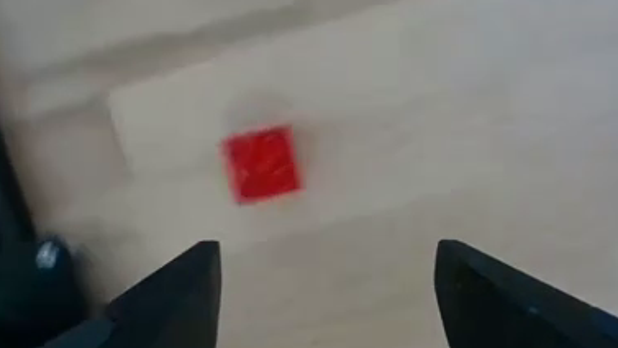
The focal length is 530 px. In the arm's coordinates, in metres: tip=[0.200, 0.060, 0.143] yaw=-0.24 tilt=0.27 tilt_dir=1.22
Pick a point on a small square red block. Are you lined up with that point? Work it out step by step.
Small square red block: pixel (258, 151)
Spot straight below the gripper: (287, 192)
Error right in the picture: about -0.013 m
Error up in the picture: about 0.018 m
Picture right, in the arm's axes = (cos(yaw), sin(yaw)) = (cos(-0.24), sin(-0.24)) = (0.971, -0.238)
Picture up, in the arm's axes = (-sin(yaw), cos(yaw)) = (0.238, 0.971)
Move = error right * picture right + error up * picture up = -0.013 * (0.971, -0.238) + 0.018 * (0.238, 0.971) = (-0.008, 0.021) m
Target = tip + move = (0.200, 0.060) + (-0.008, 0.021) = (0.192, 0.081) m
Length of the move = sqrt((-0.008)^2 + 0.021^2) = 0.022 m
Lined up (within 0.02 m)? 0.022 >= 0.02, so no
